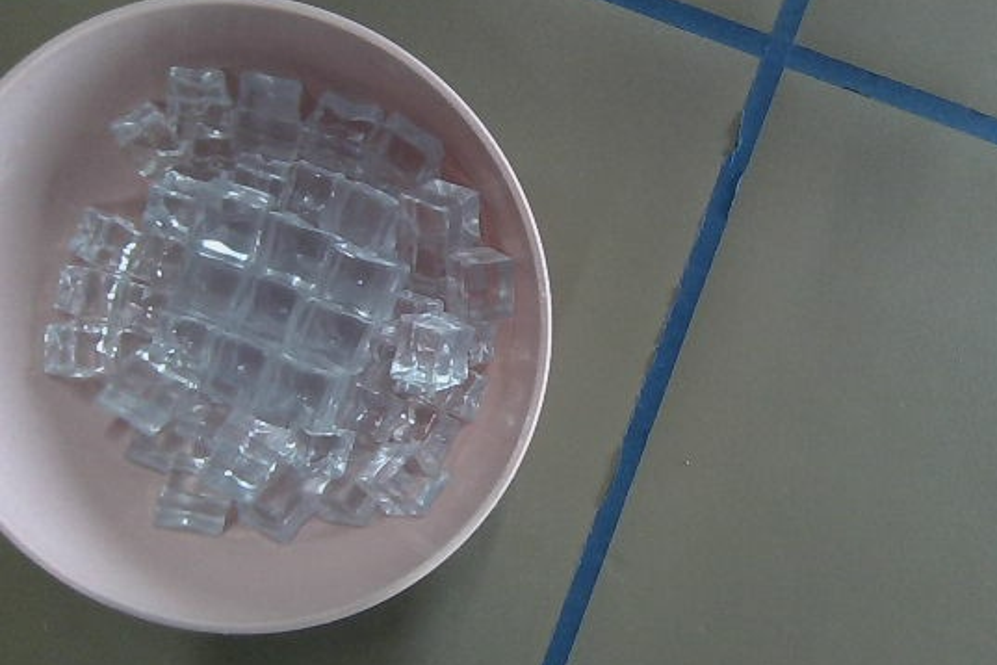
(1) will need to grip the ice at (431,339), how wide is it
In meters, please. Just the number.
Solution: 0.027
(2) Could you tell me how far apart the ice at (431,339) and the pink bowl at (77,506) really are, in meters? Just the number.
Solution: 0.139
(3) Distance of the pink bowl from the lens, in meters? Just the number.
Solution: 0.306
